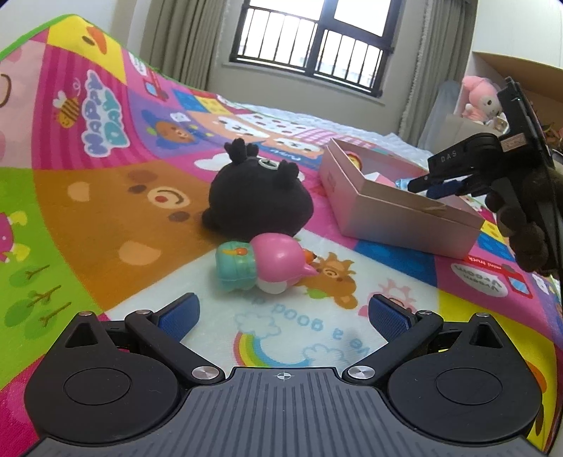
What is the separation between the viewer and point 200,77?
5.638ft

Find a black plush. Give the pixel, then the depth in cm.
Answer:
(259, 199), 20.1 cm

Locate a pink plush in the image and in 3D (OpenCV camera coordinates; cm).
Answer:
(480, 98), at (128.8, -85.7, 120.1)

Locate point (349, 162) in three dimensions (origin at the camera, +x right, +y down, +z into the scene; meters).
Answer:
(0.079, -0.077, 0.295)

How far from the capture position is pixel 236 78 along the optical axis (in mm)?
1881

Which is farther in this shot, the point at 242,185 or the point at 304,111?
the point at 304,111

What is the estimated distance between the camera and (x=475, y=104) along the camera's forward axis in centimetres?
125.1

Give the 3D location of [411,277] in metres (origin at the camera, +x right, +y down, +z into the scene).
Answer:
(0.127, 0.047, 0.235)

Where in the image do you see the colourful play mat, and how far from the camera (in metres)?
(105, 197), 0.230 metres

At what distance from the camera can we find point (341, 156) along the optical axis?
0.331 metres

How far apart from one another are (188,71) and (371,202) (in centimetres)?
198.9

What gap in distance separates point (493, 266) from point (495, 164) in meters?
0.197

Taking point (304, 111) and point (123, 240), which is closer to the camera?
point (123, 240)

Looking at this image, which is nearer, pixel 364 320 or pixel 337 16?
pixel 364 320

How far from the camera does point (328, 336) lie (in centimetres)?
15.3

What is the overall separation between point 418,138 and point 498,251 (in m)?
2.197

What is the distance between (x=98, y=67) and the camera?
10.95 inches

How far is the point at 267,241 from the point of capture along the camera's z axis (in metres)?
0.177

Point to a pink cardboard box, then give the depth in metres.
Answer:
(395, 207), 0.261 metres

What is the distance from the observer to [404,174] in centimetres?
43.8

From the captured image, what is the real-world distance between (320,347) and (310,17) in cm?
247.1
